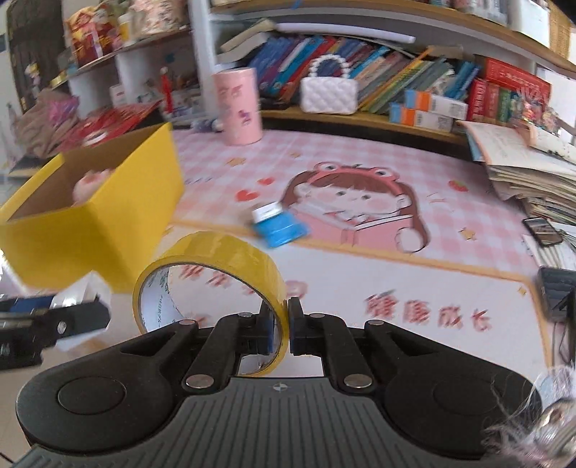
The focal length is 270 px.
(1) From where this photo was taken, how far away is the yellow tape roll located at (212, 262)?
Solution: 11.1 cm from the camera.
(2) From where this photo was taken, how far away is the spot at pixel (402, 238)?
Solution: 30.4 cm from the camera.
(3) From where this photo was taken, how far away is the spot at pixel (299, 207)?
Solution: 36.4 cm from the camera.
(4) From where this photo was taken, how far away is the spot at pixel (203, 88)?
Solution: 59.8 cm from the camera.
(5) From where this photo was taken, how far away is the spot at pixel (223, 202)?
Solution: 38.4 cm from the camera.
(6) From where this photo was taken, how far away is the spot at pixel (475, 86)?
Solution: 42.0 cm from the camera.
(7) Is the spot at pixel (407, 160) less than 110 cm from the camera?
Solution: yes
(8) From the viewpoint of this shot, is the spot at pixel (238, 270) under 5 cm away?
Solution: no
